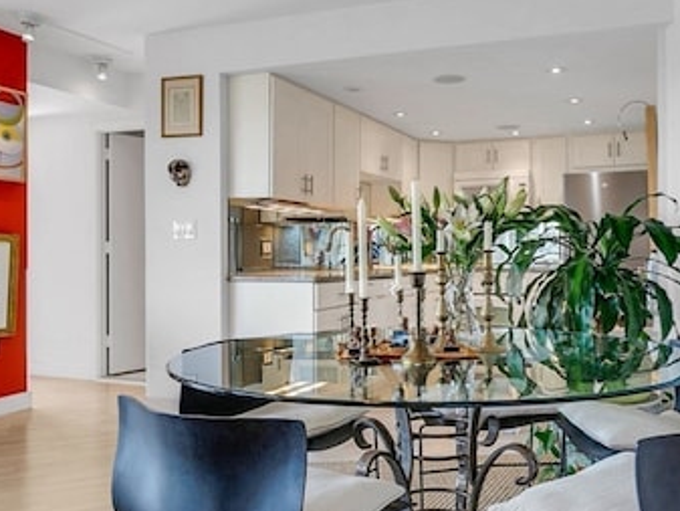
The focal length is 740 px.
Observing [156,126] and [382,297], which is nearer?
[156,126]

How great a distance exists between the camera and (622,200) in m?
6.20

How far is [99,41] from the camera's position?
196 inches

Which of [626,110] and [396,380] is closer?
[396,380]

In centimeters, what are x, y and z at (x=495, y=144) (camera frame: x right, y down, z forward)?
(151, -107, 701)

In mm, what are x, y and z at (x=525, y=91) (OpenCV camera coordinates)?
(1281, -1122, 4978)

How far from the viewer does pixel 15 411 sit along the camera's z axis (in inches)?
195

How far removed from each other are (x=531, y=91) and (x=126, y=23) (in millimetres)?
2630

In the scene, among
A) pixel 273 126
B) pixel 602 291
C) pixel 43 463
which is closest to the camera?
pixel 602 291

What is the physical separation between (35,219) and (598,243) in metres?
5.13

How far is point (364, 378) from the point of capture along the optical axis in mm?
1875

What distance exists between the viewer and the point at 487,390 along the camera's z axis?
1.65 meters

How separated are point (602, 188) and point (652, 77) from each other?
1.86m

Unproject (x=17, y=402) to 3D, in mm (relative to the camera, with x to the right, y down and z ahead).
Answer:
(-2075, 958, 4979)

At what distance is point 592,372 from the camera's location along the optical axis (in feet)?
5.95

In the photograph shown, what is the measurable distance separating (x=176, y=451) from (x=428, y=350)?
0.95 metres

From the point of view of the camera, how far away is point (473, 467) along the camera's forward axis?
2006 mm

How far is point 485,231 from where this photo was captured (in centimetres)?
238

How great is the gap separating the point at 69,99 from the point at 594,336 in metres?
4.50

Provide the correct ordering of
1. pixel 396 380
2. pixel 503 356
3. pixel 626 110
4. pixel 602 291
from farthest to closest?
pixel 626 110, pixel 602 291, pixel 503 356, pixel 396 380

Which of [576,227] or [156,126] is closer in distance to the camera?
[576,227]

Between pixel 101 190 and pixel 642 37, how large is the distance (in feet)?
14.5

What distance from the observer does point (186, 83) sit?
184 inches
